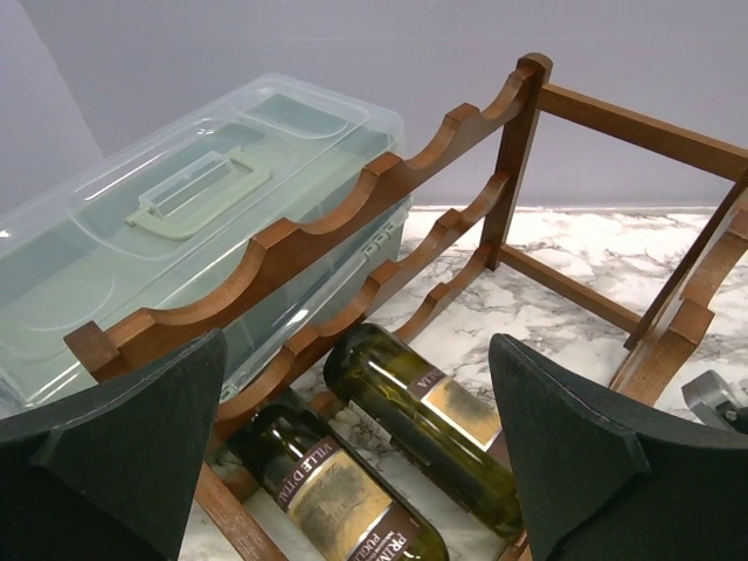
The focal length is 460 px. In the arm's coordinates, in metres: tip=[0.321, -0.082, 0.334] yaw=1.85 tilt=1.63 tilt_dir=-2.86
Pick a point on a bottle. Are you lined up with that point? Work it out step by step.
Bottle: at (331, 493)
Where the gripper would land if lowered vertically: (365, 544)
Error right in the picture ≈ -0.025 m
Error up in the picture ≈ 0.033 m
Picture right, in the arm's axes = (cos(yaw), sin(yaw)) = (cos(1.85), sin(1.85)) = (-0.276, 0.961)
Picture up, in the arm's axes = (-sin(yaw), cos(yaw)) = (-0.961, -0.276)
Move = error right × picture right + error up × picture up = -0.025 × (-0.276, 0.961) + 0.033 × (-0.961, -0.276) = (-0.025, -0.033) m
Target = tip + move = (0.321, -0.082) + (-0.025, -0.033) = (0.296, -0.115) m
Distance to move = √((-0.025)² + (-0.033)²) = 0.041 m
Lined up (within 0.02 m)? 0.041 ≥ 0.02, so no
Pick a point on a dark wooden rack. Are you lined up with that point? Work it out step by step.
Dark wooden rack: at (663, 336)
Where the gripper would land if lowered vertically: (365, 544)
Error right in the picture ≈ 0.148 m
Error up in the picture ≈ 0.046 m
Picture right, in the arm's axes = (cos(yaw), sin(yaw)) = (cos(1.85), sin(1.85)) = (-0.276, 0.961)
Picture up, in the arm's axes = (-sin(yaw), cos(yaw)) = (-0.961, -0.276)
Move = error right × picture right + error up × picture up = 0.148 × (-0.276, 0.961) + 0.046 × (-0.961, -0.276) = (-0.085, 0.130) m
Target = tip + move = (0.321, -0.082) + (-0.085, 0.130) = (0.236, 0.048) m
Distance to move = √((-0.085)² + 0.130²) = 0.155 m
Lined up (within 0.02 m)? 0.155 ≥ 0.02, so no
